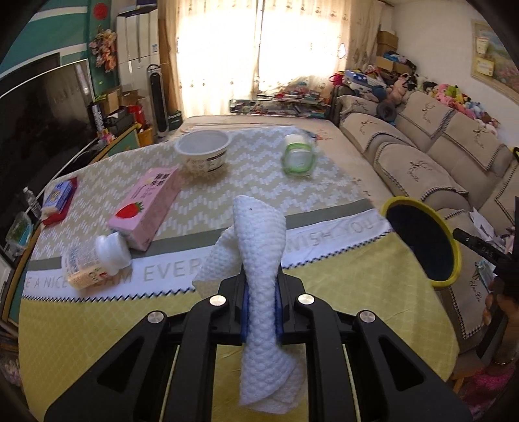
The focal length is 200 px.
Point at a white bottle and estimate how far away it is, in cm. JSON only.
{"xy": [94, 260], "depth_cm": 14.9}
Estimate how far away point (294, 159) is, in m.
0.318
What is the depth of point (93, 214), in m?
0.246
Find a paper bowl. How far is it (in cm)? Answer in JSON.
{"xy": [204, 153], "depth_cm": 27.6}
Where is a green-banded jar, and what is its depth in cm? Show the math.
Position in the image: (298, 156)
Edges: (283, 153), (315, 157)
Size in pixels = √((315 - 283)² + (157 - 153)²) = 32 px
Actual size ≈ 5.3 cm
Depth = focal length × actual size / size in pixels = 200 × 5.3 / 32 = 33.1 cm
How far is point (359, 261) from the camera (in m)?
0.211
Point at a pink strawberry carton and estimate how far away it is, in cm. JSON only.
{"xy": [146, 208], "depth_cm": 20.7}
